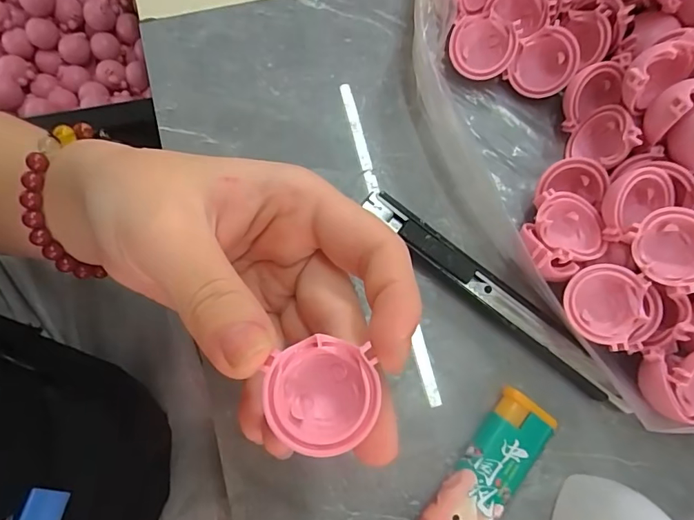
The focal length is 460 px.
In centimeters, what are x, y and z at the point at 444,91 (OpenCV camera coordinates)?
(4.2, -7.2, 19.6)

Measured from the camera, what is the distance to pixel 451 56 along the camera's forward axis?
0.215 m

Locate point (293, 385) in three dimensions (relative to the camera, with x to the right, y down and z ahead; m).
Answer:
(-0.014, 0.034, 0.124)

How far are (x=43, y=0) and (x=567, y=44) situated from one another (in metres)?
0.484

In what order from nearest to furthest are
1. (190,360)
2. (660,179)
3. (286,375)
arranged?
(286,375) < (660,179) < (190,360)

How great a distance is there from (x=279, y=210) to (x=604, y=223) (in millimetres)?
128

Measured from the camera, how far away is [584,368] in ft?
0.613

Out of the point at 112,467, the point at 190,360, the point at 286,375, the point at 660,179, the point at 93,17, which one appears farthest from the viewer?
the point at 93,17

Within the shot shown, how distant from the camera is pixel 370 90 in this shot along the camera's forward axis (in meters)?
0.220

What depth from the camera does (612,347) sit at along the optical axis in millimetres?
172

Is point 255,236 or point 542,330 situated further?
point 542,330

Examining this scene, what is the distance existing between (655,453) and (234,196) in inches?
7.52

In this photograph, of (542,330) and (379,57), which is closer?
(542,330)

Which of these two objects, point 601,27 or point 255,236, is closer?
point 255,236

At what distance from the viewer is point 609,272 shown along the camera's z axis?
17.7 centimetres

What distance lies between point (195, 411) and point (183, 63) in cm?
24.2

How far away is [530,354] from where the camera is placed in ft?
0.629

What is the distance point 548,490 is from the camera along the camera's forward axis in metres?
0.181

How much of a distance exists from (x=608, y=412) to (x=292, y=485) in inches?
5.16

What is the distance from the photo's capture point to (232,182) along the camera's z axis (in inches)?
5.78

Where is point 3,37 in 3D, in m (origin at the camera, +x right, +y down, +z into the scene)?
(-0.345, -0.223, 0.462)

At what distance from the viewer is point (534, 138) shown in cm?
21.6
